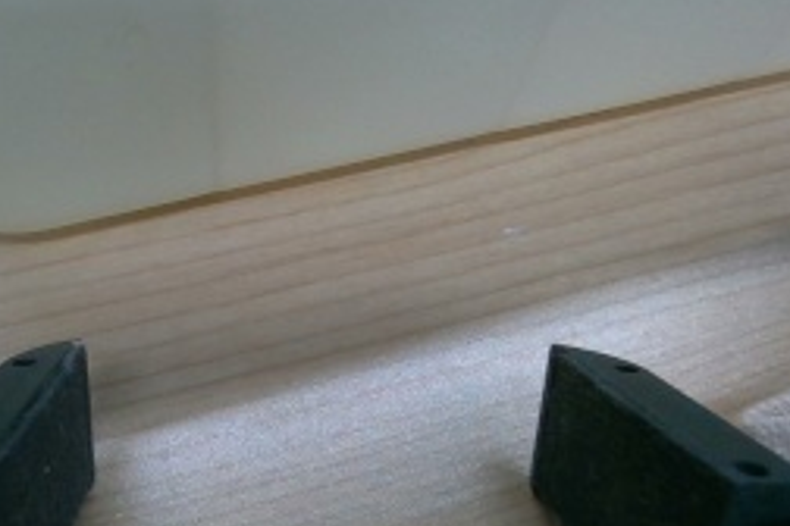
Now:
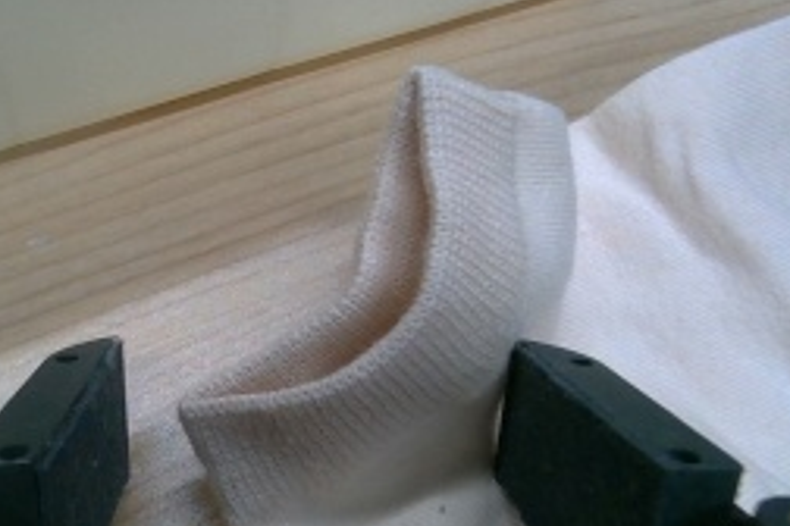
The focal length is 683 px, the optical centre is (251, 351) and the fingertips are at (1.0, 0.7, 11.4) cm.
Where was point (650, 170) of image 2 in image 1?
out of view
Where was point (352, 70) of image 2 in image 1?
out of view
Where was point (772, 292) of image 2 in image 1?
out of view
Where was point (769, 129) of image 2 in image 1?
out of view
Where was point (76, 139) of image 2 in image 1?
[532, 133]
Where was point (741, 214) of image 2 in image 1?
out of view
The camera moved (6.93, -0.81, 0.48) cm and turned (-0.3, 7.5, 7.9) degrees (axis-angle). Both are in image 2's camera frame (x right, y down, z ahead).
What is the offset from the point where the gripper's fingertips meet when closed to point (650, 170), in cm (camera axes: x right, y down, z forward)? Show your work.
Same point in image 1: out of view, so can't triangulate
Estimated depth ≈ 12.0 cm
Right of the camera = (x - centre x) * depth / focal length = (650 - 251) * 12.0 / 683 = 7.0 cm
Down from the camera = (y - centre y) * depth / focal length = (170 - 351) * 12.0 / 683 = -3.2 cm
From the fingertips = (right, down, depth) - fingertips = (7.0, -3.2, 12.0) - (1.0, 0.7, 11.4) = (6.0, -3.9, 0.6) cm
Between the fingers? no
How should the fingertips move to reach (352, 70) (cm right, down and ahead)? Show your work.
Same point in image 1: out of view, so can't triangulate
Estimated depth ≈ 15.8 cm
Right of the camera = (x - centre x) * depth / focal length = (352 - 251) * 15.8 / 683 = 2.3 cm
Down from the camera = (y - centre y) * depth / focal length = (70 - 351) * 15.8 / 683 = -6.5 cm
From the fingertips = (right, down, depth) - fingertips = (2.3, -6.5, 15.8) - (1.0, 0.7, 11.4) = (1.3, -7.2, 4.4) cm
Between the fingers? no
